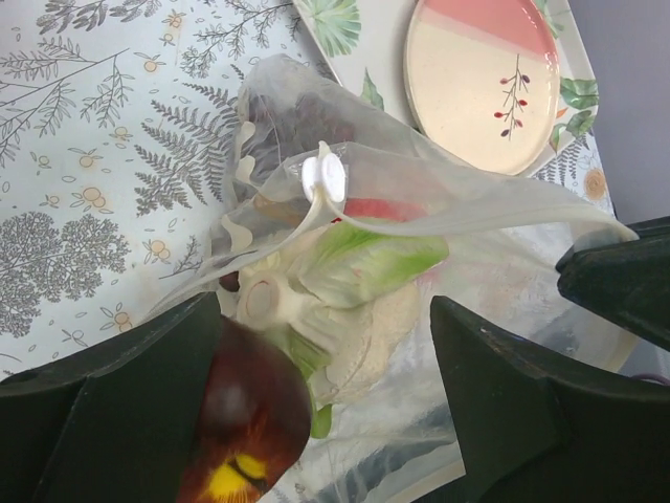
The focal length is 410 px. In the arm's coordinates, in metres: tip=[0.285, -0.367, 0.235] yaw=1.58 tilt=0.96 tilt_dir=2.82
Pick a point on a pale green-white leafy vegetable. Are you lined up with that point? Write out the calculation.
Pale green-white leafy vegetable: pixel (352, 266)
Going straight down, the gripper lands at: (276, 293)
Offset right in the picture ≈ 0.032 m
Offset up in the picture ≈ 0.013 m
Picture right, in the arm's axes = (cos(yaw), sin(yaw)) = (cos(1.58), sin(1.58)) = (-0.009, 1.000)
Picture up, in the arm's axes = (-sin(yaw), cos(yaw)) = (-1.000, -0.009)
Move = offset right × picture right + offset up × picture up = 0.032 × (-0.009, 1.000) + 0.013 × (-1.000, -0.009) = (-0.013, 0.032) m
Goal = tip + move = (0.285, -0.367) + (-0.013, 0.032) = (0.272, -0.335) m
Distance to move = √((-0.013)² + 0.032²) = 0.035 m
Lined up (within 0.02 m)? 0.035 ≥ 0.02, so no
